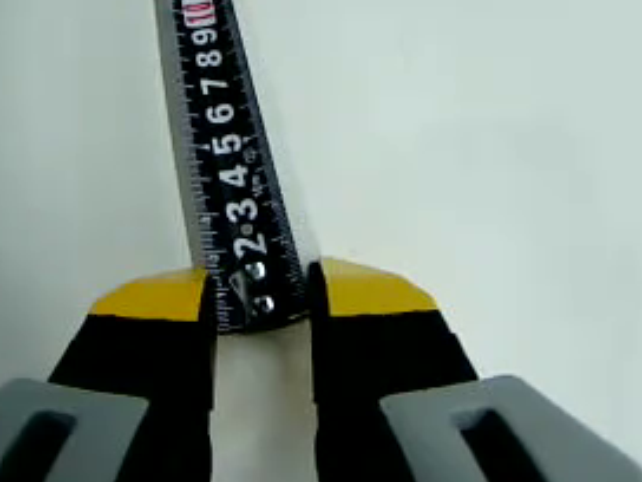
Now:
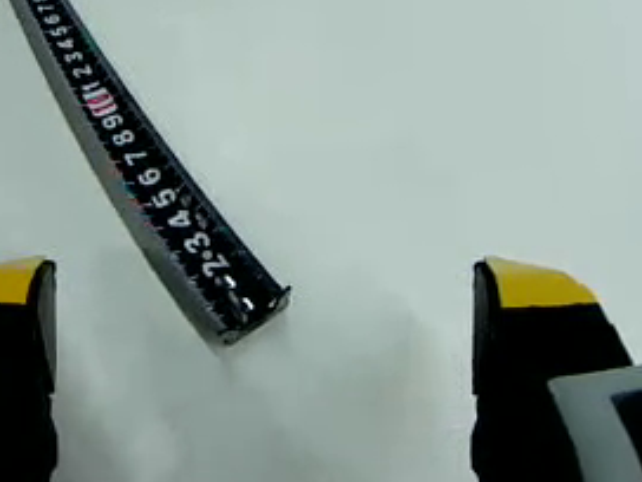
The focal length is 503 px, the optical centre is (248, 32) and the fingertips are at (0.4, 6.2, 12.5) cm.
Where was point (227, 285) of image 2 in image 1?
[253, 275]
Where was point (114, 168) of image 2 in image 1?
[183, 93]
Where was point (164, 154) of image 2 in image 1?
[245, 92]
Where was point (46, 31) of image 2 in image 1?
out of view
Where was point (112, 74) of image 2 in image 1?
out of view
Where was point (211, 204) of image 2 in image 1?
[274, 170]
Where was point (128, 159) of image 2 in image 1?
[204, 86]
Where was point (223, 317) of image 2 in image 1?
[229, 311]
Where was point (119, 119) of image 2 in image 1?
[212, 35]
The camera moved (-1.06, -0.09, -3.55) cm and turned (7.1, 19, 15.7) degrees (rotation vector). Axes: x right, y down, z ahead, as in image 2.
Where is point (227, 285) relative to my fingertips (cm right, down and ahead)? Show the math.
Match in image 1: (253, 275)
Lens distortion: too large to triangulate
Depth by eye ≈ 13.8 cm
Right of the camera ≈ -0.6 cm
Down from the camera ≈ 7.6 cm
Offset = (right, down, depth) - fingertips = (-0.6, 7.6, 13.8) - (0.4, 6.2, 12.5) = (-1.0, 1.4, 1.3) cm
If I closed now, would that point be between the fingertips? maybe
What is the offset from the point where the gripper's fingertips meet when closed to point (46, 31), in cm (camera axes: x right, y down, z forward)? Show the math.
Match in image 1: out of view, so can't triangulate
Depth by eye ≈ 21.7 cm
Right of the camera ≈ -9.3 cm
Down from the camera ≈ 0.0 cm
Offset = (right, down, depth) - fingertips = (-9.3, 0.0, 21.7) - (0.4, 6.2, 12.5) = (-9.7, -6.2, 9.2) cm
If I closed now, would that point be between the fingertips? no
